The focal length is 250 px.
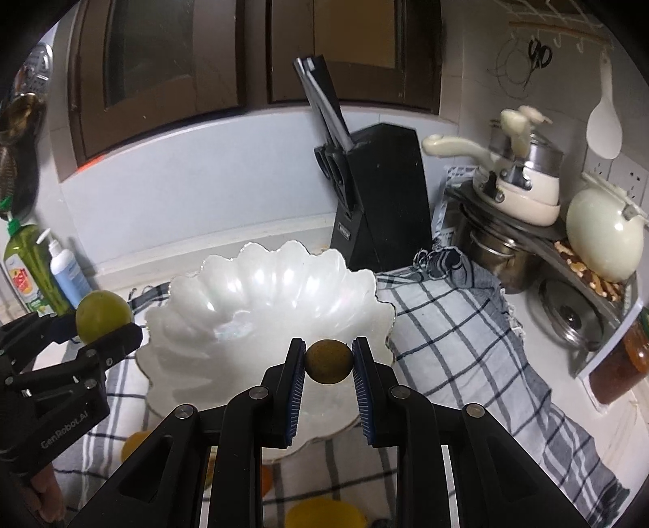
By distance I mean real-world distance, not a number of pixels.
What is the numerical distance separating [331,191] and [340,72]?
23.5cm

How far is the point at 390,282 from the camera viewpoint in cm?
38.7

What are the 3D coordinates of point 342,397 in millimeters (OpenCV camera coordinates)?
(14, 115, 225)

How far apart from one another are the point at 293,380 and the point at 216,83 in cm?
40.5

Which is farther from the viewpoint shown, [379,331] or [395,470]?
[379,331]

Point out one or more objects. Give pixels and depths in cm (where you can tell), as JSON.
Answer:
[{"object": "black knife block", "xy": [377, 203], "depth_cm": 32.0}, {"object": "checked cloth", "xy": [458, 349], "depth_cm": 28.9}, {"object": "kettle", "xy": [604, 236]}, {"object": "small brownish-green fruit", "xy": [328, 362], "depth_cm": 10.6}, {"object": "white bowl", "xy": [260, 301], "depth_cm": 34.2}]

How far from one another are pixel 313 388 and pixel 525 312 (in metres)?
0.376

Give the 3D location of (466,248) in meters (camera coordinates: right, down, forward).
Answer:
(0.241, -0.053, 0.388)

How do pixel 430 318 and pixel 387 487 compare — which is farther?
pixel 430 318

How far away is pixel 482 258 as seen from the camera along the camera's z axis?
36.0 centimetres

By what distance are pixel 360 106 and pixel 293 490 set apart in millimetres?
569

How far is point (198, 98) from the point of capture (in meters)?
0.271

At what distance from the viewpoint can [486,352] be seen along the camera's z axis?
273 millimetres

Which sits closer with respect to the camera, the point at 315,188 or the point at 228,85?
the point at 228,85

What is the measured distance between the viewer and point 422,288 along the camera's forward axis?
38.1cm

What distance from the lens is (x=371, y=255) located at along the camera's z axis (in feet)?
1.231

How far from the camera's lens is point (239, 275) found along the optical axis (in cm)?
34.3

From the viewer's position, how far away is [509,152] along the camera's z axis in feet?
0.890
